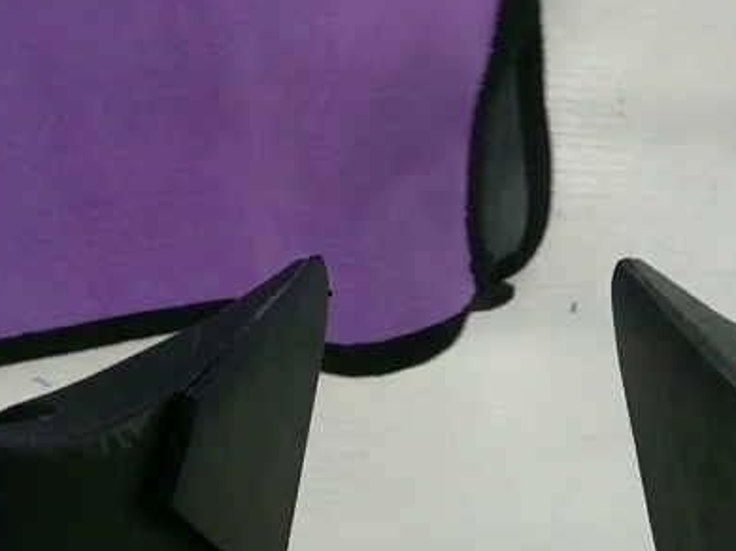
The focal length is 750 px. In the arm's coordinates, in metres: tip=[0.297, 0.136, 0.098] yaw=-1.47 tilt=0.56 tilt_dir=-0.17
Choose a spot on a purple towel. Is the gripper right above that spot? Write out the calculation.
Purple towel: at (178, 57)
Going straight down, the gripper lands at: (428, 161)
Gap right in the picture ≈ -0.068 m
Gap up in the picture ≈ 0.032 m
Picture right, in the arm's axes = (cos(yaw), sin(yaw)) = (cos(-1.47), sin(-1.47)) = (0.101, -0.995)
Picture up, in the arm's axes = (-sin(yaw), cos(yaw)) = (0.995, 0.101)
Move = gap right × picture right + gap up × picture up = -0.068 × (0.101, -0.995) + 0.032 × (0.995, 0.101) = (0.025, 0.071) m
Target = tip + move = (0.297, 0.136) + (0.025, 0.071) = (0.322, 0.207) m
Length of the move = √(0.025² + 0.071²) = 0.075 m
Lined up (within 0.02 m)? 0.075 ≥ 0.02, so no
